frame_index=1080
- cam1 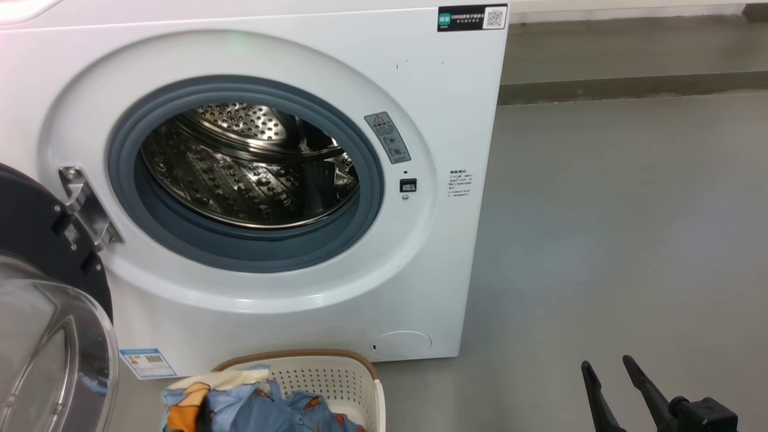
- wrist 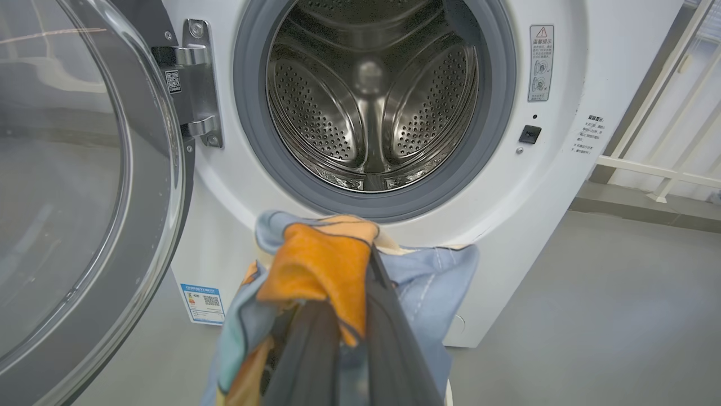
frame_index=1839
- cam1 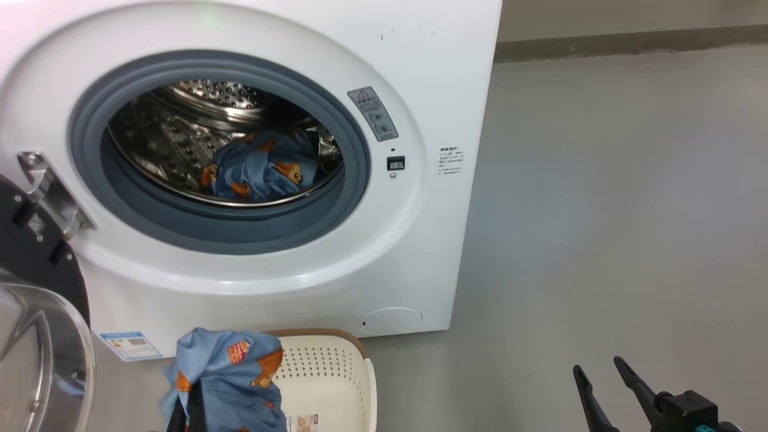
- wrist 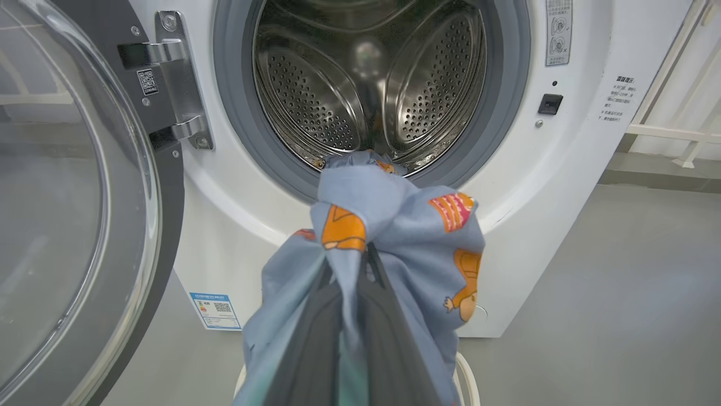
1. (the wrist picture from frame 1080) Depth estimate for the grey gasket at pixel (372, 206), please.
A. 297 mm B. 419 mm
B
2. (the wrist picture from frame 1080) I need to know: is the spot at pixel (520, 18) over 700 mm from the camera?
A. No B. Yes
A
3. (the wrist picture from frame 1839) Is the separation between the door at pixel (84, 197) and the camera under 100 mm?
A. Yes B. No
B
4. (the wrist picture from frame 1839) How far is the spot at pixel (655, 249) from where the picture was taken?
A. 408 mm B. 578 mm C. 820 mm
C
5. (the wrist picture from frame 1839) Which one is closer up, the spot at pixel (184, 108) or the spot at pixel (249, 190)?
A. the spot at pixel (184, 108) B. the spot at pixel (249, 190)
A
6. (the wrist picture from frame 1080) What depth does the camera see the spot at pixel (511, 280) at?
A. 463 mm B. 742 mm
A
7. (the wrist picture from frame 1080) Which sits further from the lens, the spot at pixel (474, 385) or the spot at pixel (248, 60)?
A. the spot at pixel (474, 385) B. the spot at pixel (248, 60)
A
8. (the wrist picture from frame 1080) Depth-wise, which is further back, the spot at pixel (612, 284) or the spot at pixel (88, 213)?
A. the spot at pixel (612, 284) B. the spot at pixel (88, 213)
A
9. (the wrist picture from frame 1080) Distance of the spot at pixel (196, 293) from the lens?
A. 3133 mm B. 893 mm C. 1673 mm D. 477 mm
D
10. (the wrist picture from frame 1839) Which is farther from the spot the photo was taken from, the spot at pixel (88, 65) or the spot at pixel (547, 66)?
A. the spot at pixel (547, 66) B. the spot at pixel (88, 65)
A
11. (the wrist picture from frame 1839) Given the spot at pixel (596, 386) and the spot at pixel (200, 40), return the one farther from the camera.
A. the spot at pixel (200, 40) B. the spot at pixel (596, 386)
B
